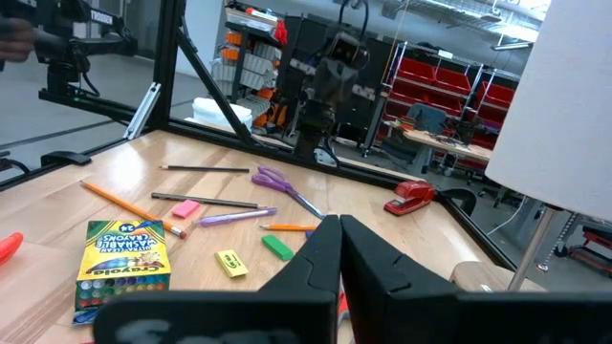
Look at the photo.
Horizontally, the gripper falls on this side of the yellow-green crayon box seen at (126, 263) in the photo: right
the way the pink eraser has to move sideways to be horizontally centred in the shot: right.
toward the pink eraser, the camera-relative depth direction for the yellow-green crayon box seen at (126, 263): farther
